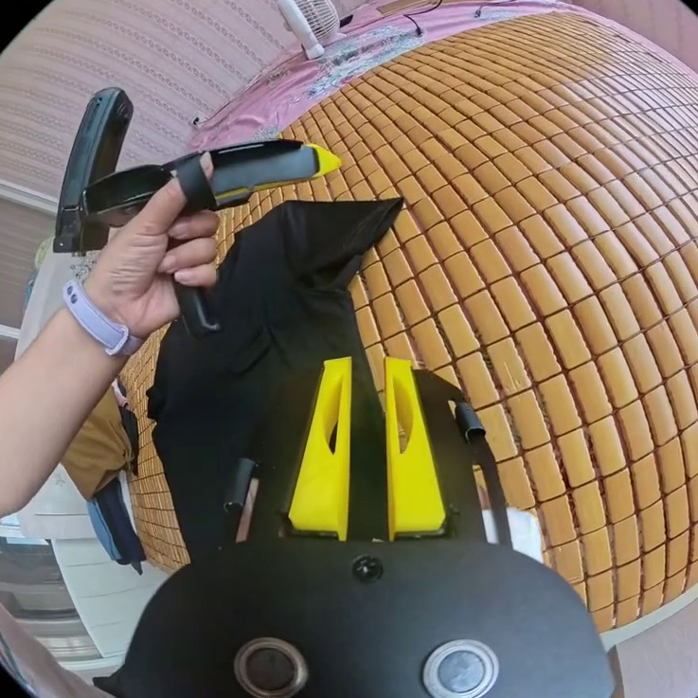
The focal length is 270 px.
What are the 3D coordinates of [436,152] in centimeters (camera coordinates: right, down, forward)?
(8.8, -20.8, 22.8)

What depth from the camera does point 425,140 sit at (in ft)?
0.78

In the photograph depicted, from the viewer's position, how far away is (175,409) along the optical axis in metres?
0.40

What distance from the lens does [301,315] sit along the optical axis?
0.27 meters

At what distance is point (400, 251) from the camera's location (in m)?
0.23

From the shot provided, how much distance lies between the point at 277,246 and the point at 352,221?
11.8 cm

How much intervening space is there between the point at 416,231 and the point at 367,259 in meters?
0.05

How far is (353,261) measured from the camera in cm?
24.7

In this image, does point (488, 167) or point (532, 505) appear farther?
point (488, 167)

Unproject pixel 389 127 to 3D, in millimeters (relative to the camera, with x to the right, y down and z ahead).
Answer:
(48, -286, 273)

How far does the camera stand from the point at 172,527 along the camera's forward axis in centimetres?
40.3

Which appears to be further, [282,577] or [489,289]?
[489,289]

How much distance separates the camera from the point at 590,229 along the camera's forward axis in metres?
0.14

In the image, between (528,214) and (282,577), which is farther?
(528,214)

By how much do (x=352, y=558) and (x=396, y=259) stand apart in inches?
8.93

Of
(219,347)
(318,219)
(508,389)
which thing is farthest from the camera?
(219,347)

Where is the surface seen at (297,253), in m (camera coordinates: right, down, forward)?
(-0.060, -0.111, 0.297)

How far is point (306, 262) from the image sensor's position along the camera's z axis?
283 millimetres

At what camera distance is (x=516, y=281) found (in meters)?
0.17

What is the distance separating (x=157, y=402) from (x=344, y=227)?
1.617 feet

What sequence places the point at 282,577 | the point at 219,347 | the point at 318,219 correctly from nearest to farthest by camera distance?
the point at 282,577
the point at 318,219
the point at 219,347

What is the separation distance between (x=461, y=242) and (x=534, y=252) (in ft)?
0.20

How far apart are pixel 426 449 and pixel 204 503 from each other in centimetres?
39.6
